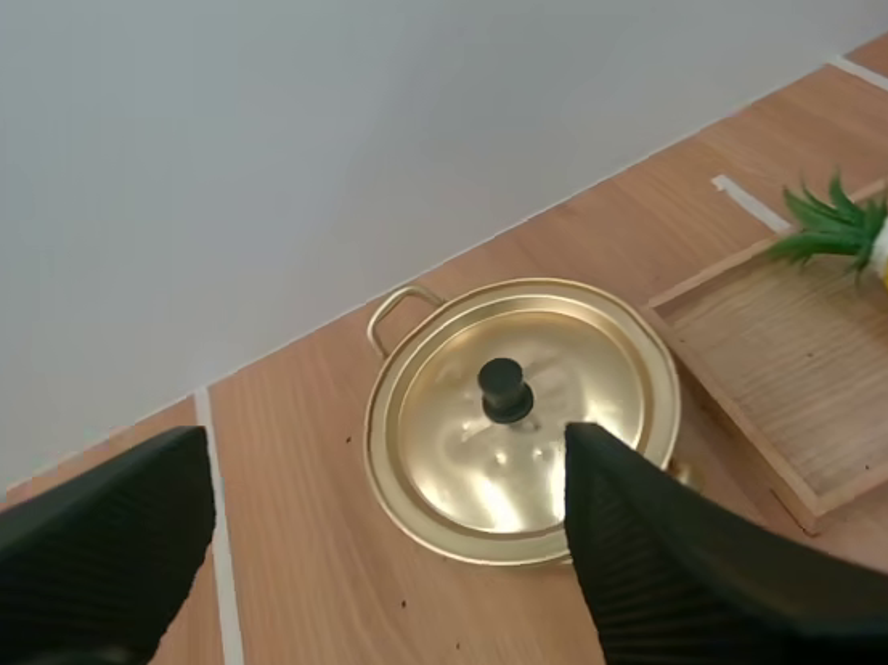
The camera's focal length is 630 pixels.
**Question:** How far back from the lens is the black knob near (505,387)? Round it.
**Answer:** about 31 cm

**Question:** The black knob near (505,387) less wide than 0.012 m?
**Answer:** no

